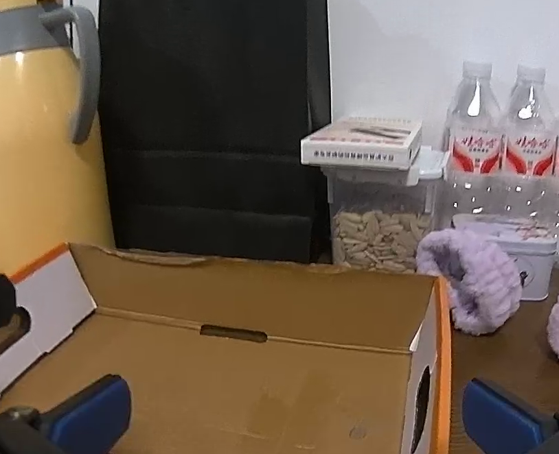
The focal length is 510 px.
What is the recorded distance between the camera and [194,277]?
0.410m

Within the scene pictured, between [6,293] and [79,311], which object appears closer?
[6,293]

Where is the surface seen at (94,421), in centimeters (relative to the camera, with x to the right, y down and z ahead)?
(-4.4, 4.5, 10.8)

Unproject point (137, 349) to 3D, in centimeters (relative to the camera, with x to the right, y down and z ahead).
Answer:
(-11.7, 9.9, 39.7)

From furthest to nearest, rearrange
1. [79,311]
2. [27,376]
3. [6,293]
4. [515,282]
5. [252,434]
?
[79,311]
[515,282]
[27,376]
[252,434]
[6,293]

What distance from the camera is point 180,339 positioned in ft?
1.352

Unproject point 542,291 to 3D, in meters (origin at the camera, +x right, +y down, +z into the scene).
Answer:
(0.260, 0.061, 0.455)

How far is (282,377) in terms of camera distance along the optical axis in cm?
36.1

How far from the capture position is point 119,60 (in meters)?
0.535

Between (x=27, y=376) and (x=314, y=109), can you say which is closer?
(x=27, y=376)

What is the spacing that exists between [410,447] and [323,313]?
0.148m

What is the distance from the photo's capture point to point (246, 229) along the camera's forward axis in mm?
538

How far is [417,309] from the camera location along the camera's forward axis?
36.5 cm

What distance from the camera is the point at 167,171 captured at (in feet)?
1.808

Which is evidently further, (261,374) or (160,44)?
(160,44)

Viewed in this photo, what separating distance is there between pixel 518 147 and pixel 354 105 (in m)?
0.195

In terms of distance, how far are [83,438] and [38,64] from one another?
0.410 metres

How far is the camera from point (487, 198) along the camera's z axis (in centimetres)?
51.7

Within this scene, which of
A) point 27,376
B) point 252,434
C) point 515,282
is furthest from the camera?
point 515,282

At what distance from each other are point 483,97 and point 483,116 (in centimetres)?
2.1

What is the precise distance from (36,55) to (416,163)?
1.197 feet

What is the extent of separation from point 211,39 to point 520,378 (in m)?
0.423

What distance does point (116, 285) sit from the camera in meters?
0.437
